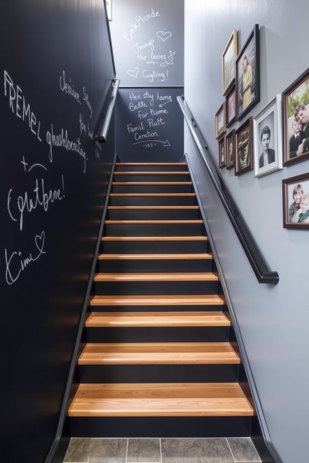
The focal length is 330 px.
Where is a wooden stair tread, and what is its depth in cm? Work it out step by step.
Location: (160, 399)
Edge pixels: (73, 401), (248, 401)
Size in the image = 248 - 73 = 175 px
True size: about 91.9 cm
Distance from the camera = focal length * true size / size in the image = 330 * 91.9 / 175 = 173.3 cm
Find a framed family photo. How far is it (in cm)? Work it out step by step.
Location: (248, 75)
Edge pixels: (241, 118), (256, 24)
Size in the image = sqrt((256 - 241)^2 + (118 - 24)^2) = 95 px
True size: about 50.9 cm
Distance from the camera = focal length * true size / size in the image = 330 * 50.9 / 95 = 176.8 cm
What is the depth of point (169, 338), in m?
2.05
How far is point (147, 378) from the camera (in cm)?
187.4
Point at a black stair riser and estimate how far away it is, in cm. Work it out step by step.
Location: (160, 427)
Edge pixels: (71, 427), (250, 426)
Size in the image = sqrt((250 - 71)^2 + (427 - 426)^2) = 179 px
True size: about 92.2 cm
Distance from the camera = focal length * true size / size in the image = 330 * 92.2 / 179 = 170.0 cm
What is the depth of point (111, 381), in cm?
187.1
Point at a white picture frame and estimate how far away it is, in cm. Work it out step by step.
Location: (274, 138)
Edge pixels: (264, 174), (276, 95)
Size in the image = sqrt((276 - 264)^2 + (174 - 95)^2) = 80 px
True size: about 37.5 cm
Distance from the camera = focal length * true size / size in the image = 330 * 37.5 / 80 = 154.7 cm
